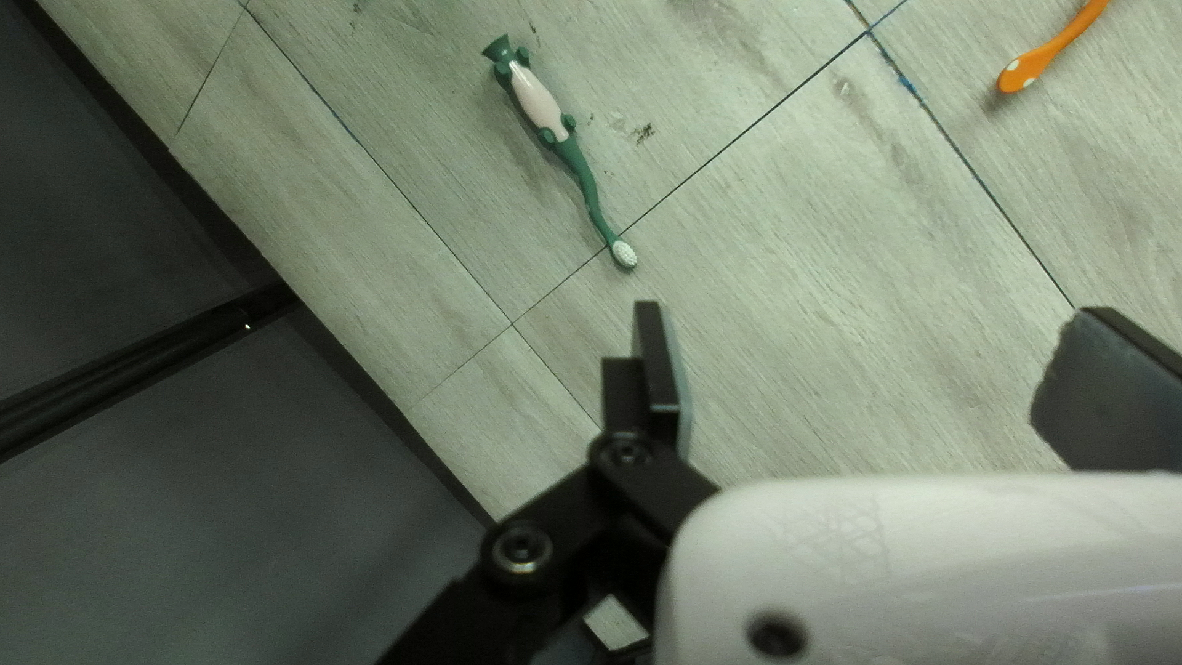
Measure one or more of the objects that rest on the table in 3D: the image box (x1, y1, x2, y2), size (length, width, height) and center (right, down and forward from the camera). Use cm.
green toothbrush: [483, 35, 637, 268]; [16.7, 2.2, 1.9]; [-1.3, -11.7, 43.8] cm

